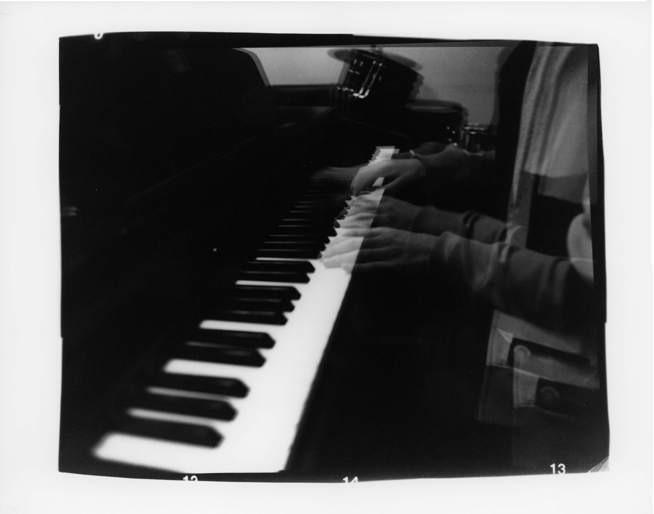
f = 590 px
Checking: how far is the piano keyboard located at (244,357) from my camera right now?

63.8 cm

